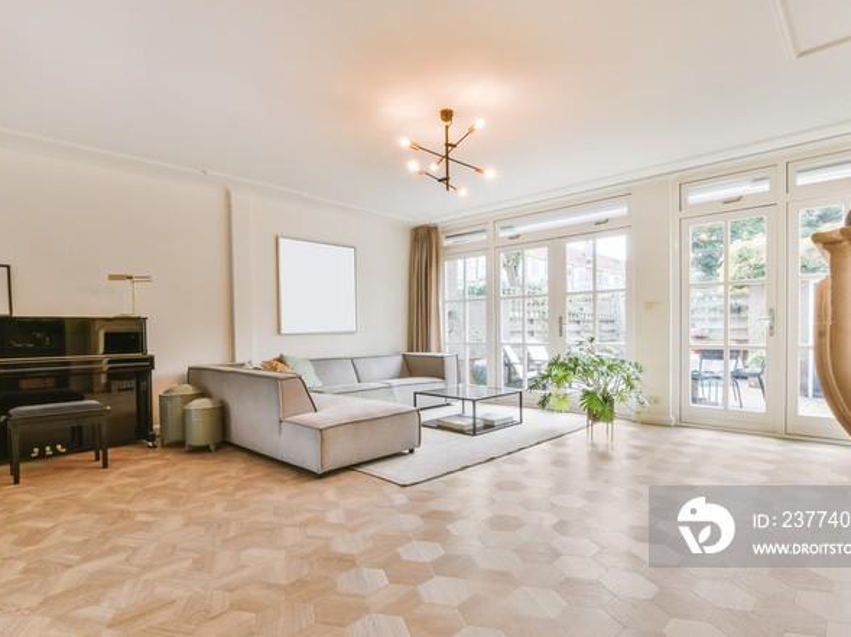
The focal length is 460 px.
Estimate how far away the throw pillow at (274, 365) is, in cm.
470.1
